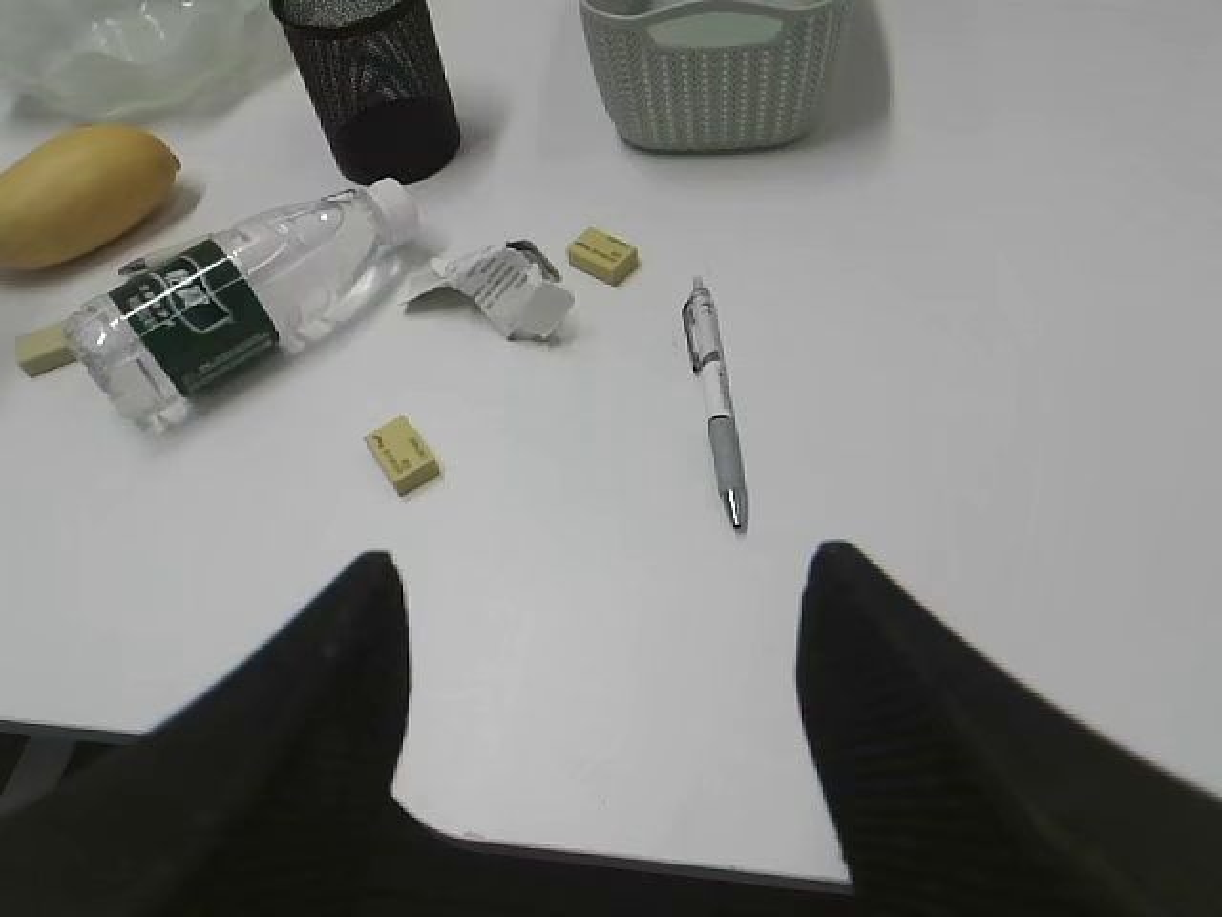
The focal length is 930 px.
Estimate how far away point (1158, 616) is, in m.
0.348
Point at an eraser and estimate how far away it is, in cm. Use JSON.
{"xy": [405, 455], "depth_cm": 41.8}
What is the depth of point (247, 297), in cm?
44.4
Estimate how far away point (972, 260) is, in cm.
46.7
